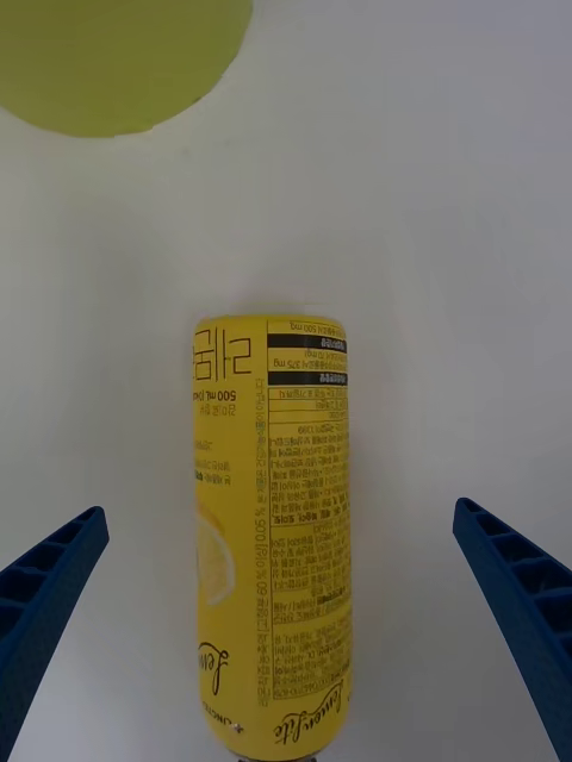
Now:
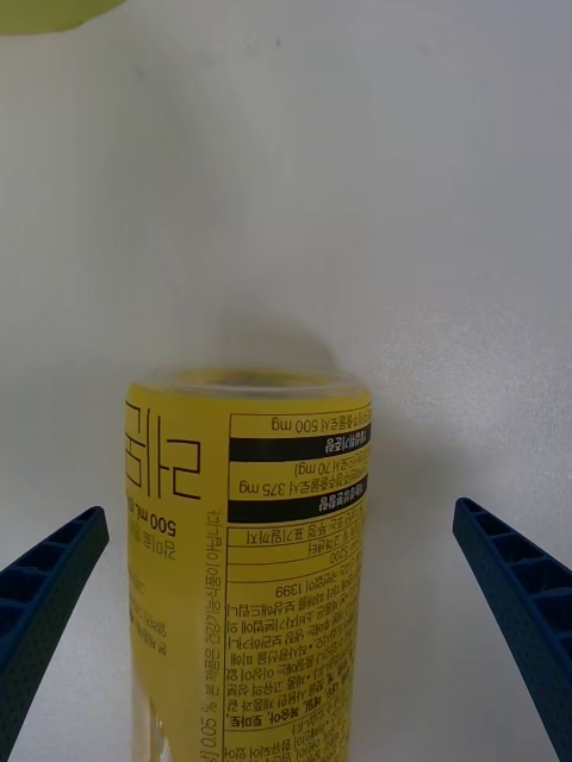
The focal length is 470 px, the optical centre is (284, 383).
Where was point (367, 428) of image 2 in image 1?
[344, 342]
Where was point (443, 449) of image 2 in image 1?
[396, 381]
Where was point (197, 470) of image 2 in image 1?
[248, 355]
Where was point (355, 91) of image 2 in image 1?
[320, 163]
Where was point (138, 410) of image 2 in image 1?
[208, 330]
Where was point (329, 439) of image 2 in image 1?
[323, 338]
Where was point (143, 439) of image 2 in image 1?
[212, 347]
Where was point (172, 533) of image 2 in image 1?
[233, 399]
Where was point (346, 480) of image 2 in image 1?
[334, 367]
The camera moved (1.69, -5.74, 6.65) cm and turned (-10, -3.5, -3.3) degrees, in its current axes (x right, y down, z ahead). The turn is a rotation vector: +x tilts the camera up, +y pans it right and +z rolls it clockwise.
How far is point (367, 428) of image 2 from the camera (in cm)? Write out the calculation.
Match in image 1: (344, 342)
Lens distortion: small
Without the rotation = (344, 342) rotated by (10, 3.5, 3.3) degrees = (381, 261)
Disparity in y = 261 - 428 = -167 px
Pixels from centre = 261 - 383 = -122 px
Depth = (focal length * move down - pixels from centre * move ahead) / disparity = (470 * (-5.74) - (-122) * 6.65) / (-167) = (-2697.8 - (-811.3)) / (-167) = -1886.5 / (-167) = 11.3 cm
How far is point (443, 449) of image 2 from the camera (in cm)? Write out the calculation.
Match in image 1: (396, 381)
Lens distortion: small
Without the rotation = (396, 381) rotated by (10, 3.5, 3.3) degrees = (431, 305)
Disparity in y = 305 - 449 = -144 px
Pixels from centre = 305 - 383 = -78 px
Depth = (focal length * move down - pixels from centre * move ahead) / disparity = (470 * (-5.74) - (-78) * 6.65) / (-144) = (-2697.8 - (-518.7)) / (-144) = -2179.1 / (-144) = 15.1 cm
